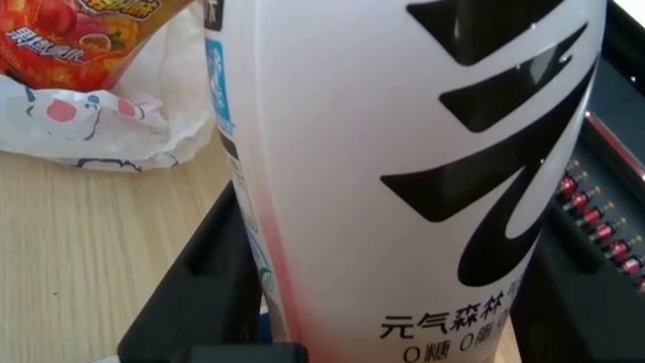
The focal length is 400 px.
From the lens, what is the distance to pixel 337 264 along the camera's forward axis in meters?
0.067

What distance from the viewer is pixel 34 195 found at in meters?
0.187

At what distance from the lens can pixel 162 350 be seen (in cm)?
6.5

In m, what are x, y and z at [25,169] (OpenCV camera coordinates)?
(-0.136, -0.006, 0.191)

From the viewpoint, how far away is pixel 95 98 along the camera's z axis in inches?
7.53

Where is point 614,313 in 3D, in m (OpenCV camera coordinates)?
(0.052, 0.023, 0.067)

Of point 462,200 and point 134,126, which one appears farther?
point 134,126

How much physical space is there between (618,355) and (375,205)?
46mm

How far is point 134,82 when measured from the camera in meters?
0.267

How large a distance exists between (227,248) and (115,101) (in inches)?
6.01

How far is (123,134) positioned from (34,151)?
42 mm

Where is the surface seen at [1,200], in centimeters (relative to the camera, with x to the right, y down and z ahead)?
(-13.3, 0.8, 17.4)

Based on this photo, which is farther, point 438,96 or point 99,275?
point 99,275

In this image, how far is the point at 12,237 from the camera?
0.169m

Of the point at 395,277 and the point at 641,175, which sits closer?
the point at 395,277

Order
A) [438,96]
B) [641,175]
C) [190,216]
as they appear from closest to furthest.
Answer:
[438,96]
[190,216]
[641,175]

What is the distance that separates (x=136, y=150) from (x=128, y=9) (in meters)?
0.074

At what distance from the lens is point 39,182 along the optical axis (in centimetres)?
19.3

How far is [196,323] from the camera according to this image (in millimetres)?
69

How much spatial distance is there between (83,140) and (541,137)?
19.9 centimetres

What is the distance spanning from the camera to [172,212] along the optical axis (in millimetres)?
254

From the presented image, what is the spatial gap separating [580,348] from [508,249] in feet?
0.064

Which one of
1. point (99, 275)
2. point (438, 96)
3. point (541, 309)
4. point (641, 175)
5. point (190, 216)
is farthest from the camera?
point (641, 175)
